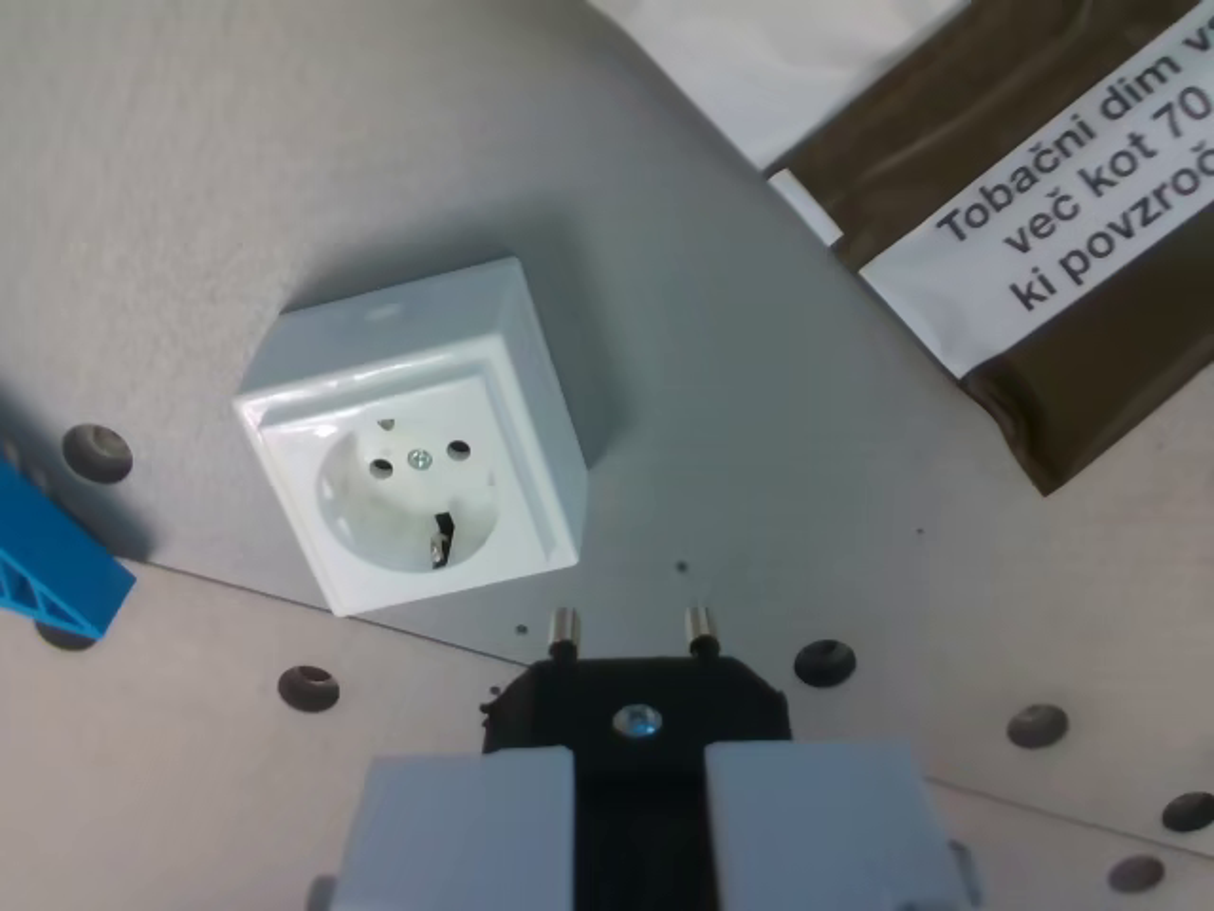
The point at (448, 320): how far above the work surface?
approx. 3.3 cm
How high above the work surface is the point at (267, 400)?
approx. 4.7 cm
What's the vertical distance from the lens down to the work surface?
approx. 27.7 cm
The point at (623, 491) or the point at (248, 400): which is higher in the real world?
the point at (248, 400)
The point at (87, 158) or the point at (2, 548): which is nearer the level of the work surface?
the point at (87, 158)
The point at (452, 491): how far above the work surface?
approx. 3.5 cm
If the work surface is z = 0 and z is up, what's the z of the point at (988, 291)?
approx. 1.5 cm
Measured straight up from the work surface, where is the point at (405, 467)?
approx. 3.3 cm
